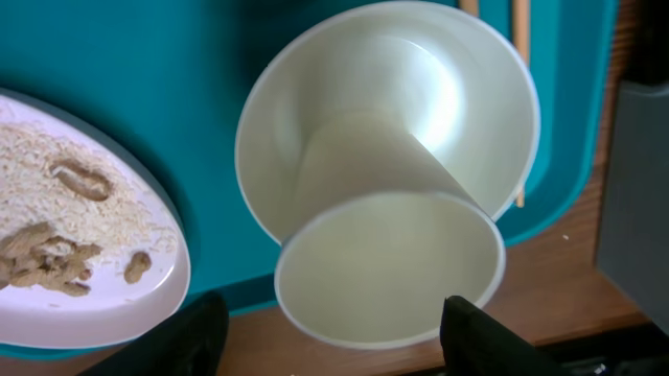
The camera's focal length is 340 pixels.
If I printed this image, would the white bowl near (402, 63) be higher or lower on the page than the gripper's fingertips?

higher

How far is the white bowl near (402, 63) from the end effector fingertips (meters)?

0.109 meters

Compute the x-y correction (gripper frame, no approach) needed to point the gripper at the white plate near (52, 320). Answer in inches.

left by 7.7 inches and down by 4.5 inches

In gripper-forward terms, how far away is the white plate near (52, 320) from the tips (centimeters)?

9.9 centimeters

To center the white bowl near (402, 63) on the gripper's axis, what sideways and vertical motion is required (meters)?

right by 0.030 meters and up by 0.056 meters

